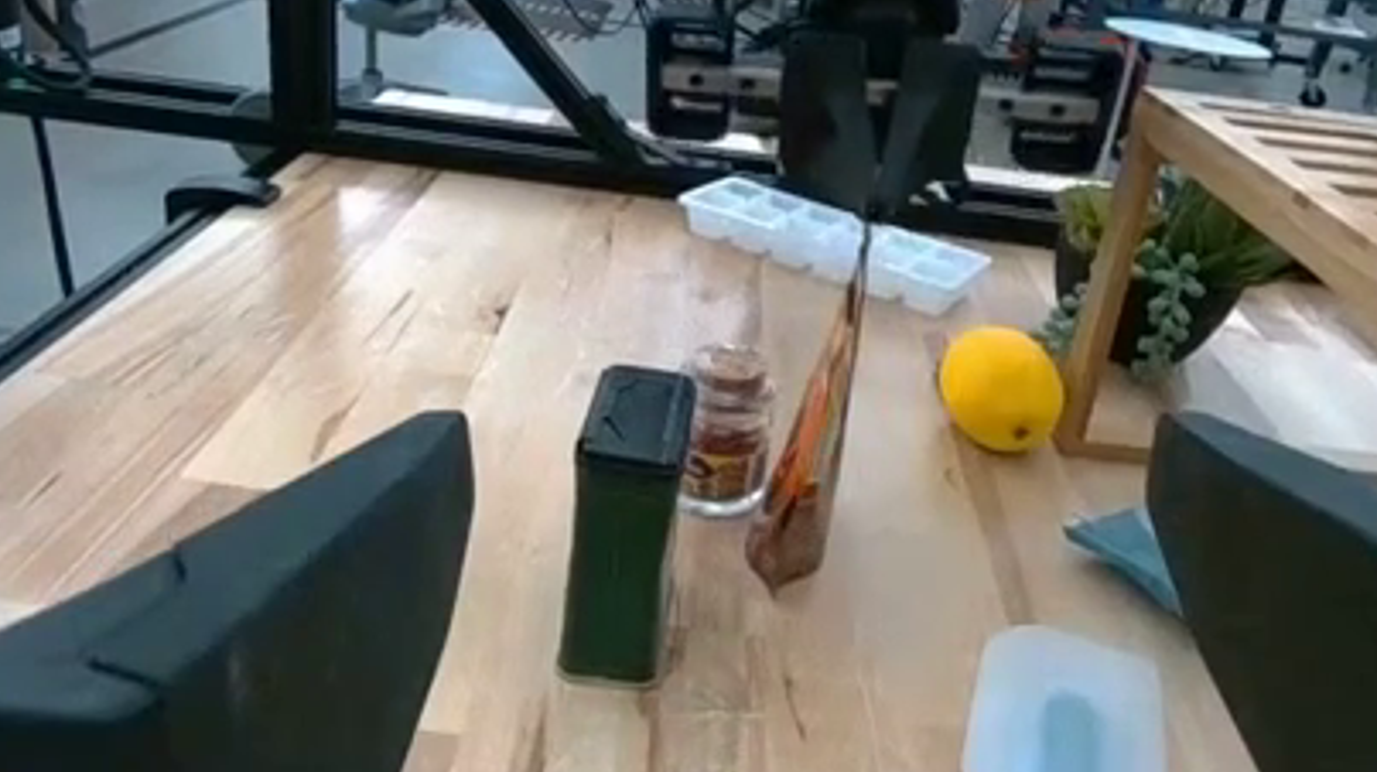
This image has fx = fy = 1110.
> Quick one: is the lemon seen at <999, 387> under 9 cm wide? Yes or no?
yes
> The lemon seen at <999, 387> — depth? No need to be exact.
48 cm
